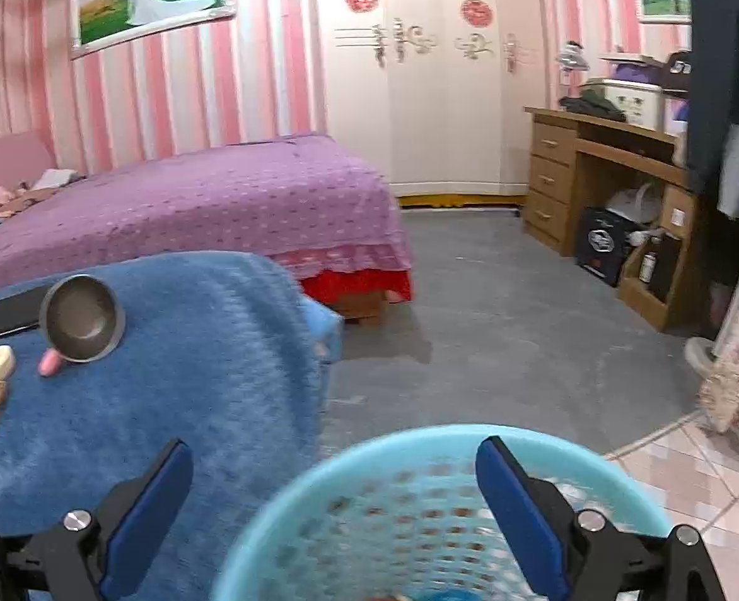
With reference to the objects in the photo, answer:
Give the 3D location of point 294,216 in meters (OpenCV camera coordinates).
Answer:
(-0.192, -0.222, 0.988)

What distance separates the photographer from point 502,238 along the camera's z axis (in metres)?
2.038

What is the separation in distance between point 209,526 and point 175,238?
923mm

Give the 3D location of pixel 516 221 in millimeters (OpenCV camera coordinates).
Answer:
(945, -513, 2334)

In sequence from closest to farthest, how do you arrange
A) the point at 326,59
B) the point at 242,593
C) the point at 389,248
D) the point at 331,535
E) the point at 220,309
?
the point at 242,593 < the point at 331,535 < the point at 220,309 < the point at 389,248 < the point at 326,59

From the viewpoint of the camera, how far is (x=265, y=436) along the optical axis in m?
0.277

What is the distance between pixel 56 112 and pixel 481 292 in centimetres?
328.0

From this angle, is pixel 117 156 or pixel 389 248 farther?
pixel 117 156

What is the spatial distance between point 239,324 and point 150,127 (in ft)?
9.364

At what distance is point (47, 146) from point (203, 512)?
11.327 ft

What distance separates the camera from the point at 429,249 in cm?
187.6

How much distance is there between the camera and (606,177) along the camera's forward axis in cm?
162.6

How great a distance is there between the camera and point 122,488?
7.2cm

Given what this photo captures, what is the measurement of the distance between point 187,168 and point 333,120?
1020mm

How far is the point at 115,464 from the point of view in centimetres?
18.9

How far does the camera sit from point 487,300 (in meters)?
1.419

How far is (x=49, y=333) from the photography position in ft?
0.833

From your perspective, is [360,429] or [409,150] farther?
[409,150]

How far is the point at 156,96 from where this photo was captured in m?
2.288

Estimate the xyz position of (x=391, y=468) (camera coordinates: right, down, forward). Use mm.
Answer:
(15, 100, 218)

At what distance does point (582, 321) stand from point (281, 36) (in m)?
2.641

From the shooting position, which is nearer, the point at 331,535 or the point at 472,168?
the point at 331,535

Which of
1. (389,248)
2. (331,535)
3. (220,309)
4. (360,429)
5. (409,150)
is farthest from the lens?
(409,150)
